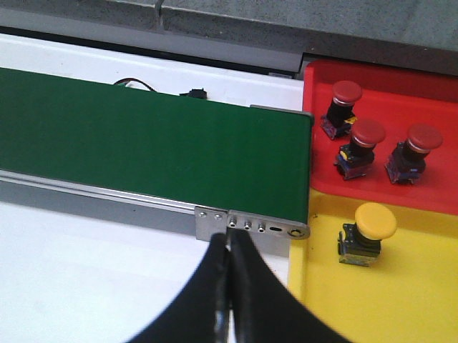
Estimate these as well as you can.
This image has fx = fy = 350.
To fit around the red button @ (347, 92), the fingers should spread 3.5 centimeters.
